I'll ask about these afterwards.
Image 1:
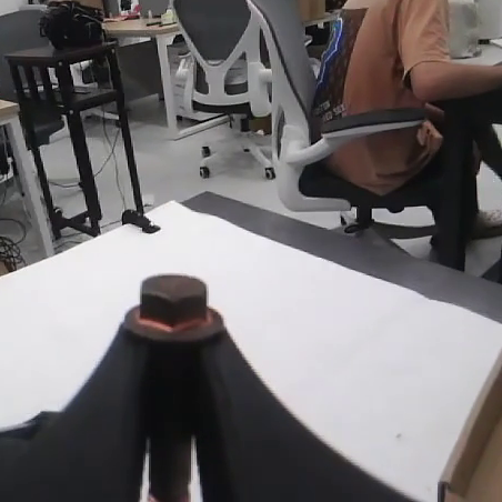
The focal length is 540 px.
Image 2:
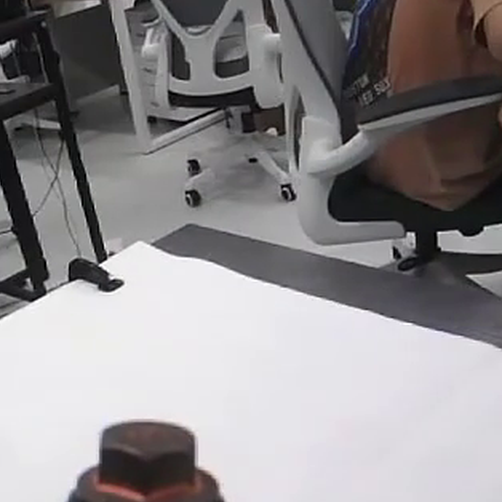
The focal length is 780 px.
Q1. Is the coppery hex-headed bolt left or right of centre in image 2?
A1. left

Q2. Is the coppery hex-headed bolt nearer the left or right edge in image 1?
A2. left

